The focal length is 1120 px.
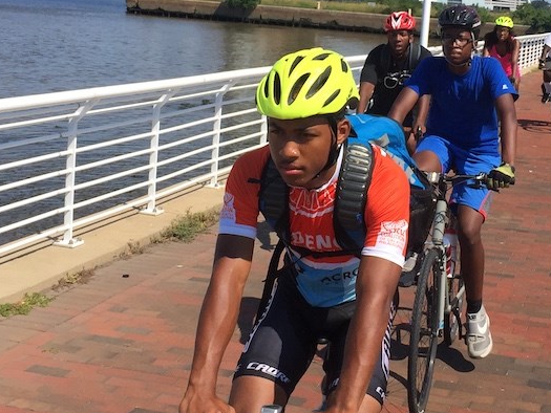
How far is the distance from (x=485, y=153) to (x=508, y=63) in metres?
8.85

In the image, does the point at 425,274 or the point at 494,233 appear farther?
the point at 494,233

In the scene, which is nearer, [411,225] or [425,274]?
[411,225]

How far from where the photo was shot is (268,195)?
3331mm

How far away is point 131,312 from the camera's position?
6967 mm

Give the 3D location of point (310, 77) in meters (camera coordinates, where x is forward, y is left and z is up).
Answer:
(2.99, -0.09, 0.34)

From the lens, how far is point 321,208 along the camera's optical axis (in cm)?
331

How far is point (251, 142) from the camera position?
1851cm

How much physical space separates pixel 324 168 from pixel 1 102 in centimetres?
442

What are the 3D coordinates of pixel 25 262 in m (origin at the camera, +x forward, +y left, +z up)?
(7.69, 1.69, -0.38)

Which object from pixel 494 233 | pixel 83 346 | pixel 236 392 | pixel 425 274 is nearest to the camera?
pixel 236 392

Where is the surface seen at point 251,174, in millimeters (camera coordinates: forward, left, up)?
(3344, 71, 95)

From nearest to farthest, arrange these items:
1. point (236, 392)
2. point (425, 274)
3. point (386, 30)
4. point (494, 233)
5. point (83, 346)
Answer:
1. point (236, 392)
2. point (425, 274)
3. point (83, 346)
4. point (386, 30)
5. point (494, 233)

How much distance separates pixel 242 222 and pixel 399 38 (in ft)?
16.1

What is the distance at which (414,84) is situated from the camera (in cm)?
652

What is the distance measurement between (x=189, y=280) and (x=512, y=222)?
3.87 m

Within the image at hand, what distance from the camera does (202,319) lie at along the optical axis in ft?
10.5

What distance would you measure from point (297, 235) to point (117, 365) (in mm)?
2802

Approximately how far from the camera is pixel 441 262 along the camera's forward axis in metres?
5.58

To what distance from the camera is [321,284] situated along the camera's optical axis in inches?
141

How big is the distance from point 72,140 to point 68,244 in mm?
765

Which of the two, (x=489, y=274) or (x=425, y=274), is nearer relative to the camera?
(x=425, y=274)

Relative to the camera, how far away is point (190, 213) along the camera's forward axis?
974cm
